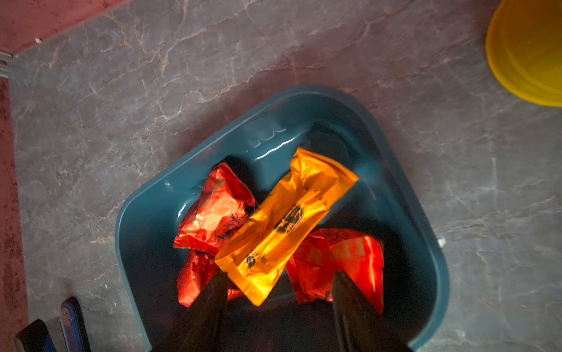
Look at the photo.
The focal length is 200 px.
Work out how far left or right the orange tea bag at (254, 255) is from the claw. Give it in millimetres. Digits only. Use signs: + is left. 18
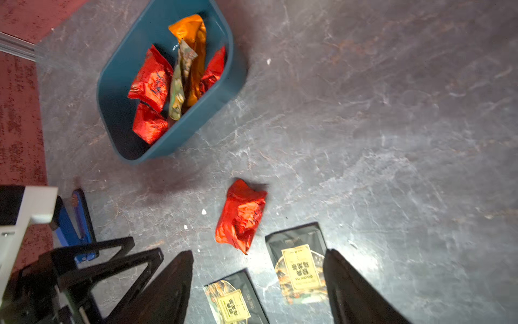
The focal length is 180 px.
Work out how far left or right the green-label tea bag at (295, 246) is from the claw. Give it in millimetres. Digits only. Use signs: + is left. -53
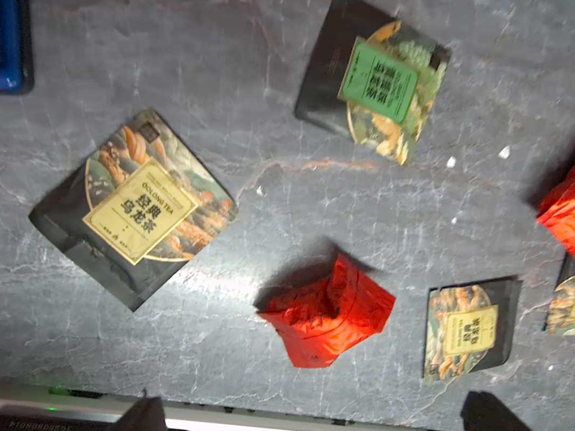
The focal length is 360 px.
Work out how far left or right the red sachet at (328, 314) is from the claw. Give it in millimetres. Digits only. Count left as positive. -8
